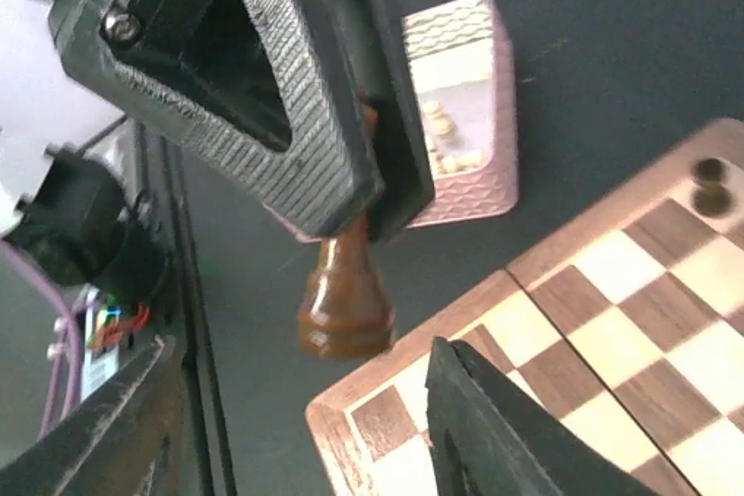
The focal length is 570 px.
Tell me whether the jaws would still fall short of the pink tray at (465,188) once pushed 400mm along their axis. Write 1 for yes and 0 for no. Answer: 0
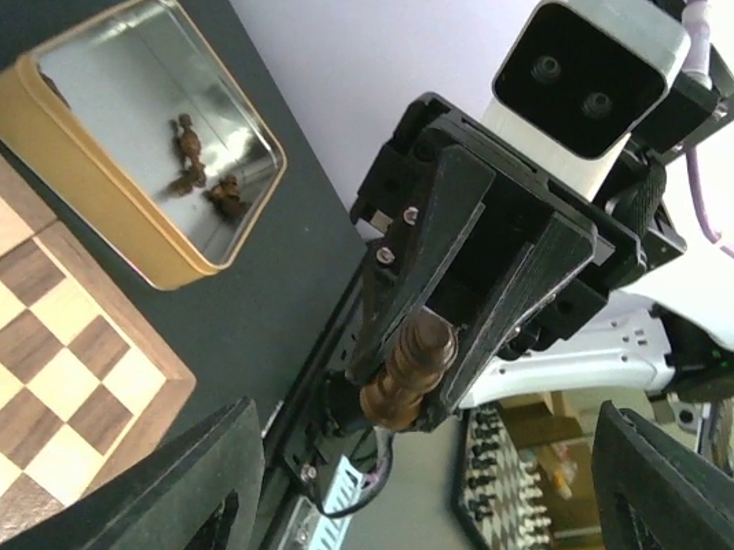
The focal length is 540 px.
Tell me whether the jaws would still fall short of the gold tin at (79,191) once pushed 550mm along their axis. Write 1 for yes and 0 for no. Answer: 0
